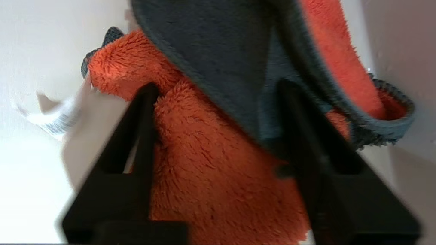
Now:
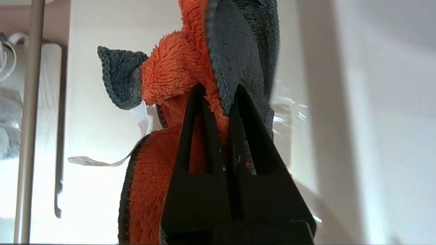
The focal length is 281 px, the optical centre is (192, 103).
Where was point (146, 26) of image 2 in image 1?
out of view
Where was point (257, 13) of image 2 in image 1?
moved
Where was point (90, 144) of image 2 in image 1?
[16, 198]
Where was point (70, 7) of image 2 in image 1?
out of view
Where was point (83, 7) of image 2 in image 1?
out of view
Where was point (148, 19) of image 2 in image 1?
out of view
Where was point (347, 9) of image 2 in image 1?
out of view
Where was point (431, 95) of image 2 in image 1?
out of view
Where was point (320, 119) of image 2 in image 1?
hidden
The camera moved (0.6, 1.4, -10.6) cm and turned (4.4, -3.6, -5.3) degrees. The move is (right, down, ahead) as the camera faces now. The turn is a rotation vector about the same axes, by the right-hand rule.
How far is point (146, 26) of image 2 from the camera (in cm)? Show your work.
Same point in image 1: out of view, so can't triangulate
Depth ≈ 27.3 cm
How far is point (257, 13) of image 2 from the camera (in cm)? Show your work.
Same point in image 1: it moved, so can't triangulate
Depth ≈ 11.8 cm
